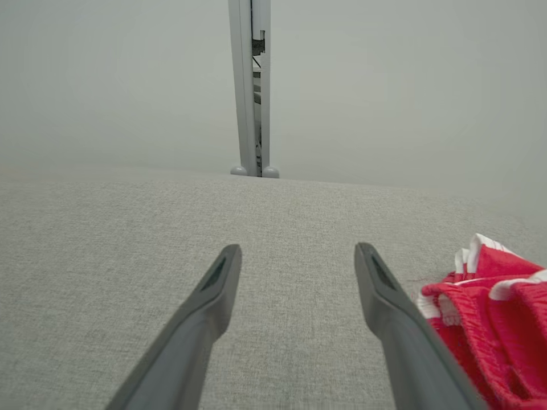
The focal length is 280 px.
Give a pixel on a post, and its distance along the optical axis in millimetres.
(247, 86), 492 millimetres
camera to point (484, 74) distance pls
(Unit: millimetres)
422
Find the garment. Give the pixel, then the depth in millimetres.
(544, 329), 114 millimetres
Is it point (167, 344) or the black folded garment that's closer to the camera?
not in view
